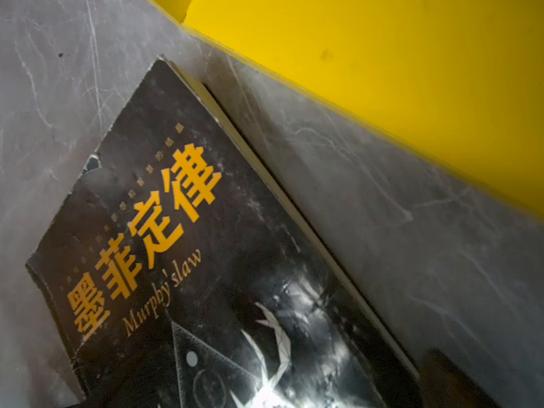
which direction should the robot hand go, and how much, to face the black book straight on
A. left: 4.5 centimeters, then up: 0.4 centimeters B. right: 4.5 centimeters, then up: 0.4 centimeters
A

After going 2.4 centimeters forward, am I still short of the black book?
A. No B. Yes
B

